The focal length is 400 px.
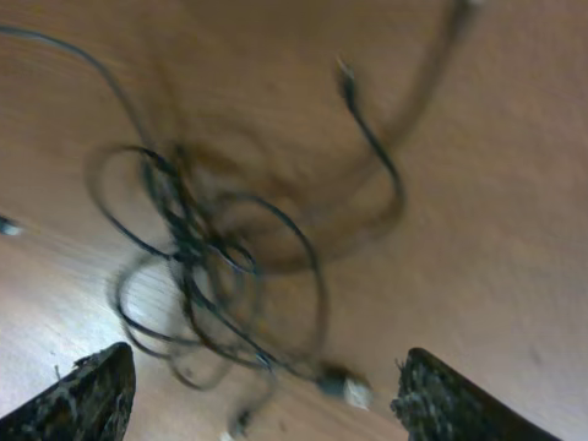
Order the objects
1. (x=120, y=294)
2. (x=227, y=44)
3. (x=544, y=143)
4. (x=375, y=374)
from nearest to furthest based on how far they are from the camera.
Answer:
(x=544, y=143) → (x=375, y=374) → (x=227, y=44) → (x=120, y=294)

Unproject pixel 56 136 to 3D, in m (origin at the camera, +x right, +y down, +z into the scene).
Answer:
(-0.216, -0.076, 0.348)

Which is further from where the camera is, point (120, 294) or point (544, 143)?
point (120, 294)

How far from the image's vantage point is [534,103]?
0.209 meters

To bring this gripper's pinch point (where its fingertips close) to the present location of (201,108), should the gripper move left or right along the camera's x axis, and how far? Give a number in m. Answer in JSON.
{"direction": "left", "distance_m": 0.062}

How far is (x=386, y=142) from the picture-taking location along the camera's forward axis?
0.238 m

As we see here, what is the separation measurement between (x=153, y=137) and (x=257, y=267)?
13.2cm

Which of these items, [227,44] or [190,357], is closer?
[227,44]

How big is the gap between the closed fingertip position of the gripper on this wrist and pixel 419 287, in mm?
161

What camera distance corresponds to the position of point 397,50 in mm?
233

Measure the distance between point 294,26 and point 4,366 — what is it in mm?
440

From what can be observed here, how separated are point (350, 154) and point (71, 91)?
10.17 inches

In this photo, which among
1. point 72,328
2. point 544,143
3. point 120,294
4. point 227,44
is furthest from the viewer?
point 72,328

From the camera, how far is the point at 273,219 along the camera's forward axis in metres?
0.269

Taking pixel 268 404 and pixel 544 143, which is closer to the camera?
pixel 544 143

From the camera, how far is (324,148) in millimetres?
253

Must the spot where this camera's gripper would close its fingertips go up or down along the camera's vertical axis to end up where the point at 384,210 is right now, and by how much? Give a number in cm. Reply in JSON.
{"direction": "up", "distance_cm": 4.1}

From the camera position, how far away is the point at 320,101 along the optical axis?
0.252 m

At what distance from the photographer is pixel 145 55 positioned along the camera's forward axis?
303 mm

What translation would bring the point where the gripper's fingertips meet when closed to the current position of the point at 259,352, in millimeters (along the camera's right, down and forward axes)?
(-19, 58, 185)

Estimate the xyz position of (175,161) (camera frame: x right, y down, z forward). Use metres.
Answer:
(-0.090, -0.045, 0.298)

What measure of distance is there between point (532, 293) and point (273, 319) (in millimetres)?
154

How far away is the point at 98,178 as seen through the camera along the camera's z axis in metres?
0.331

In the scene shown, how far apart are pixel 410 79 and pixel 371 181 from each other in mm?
62

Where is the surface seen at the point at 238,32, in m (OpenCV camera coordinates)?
(-0.039, -0.130, 0.271)

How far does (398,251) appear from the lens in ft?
0.785

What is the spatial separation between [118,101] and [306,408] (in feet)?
0.905
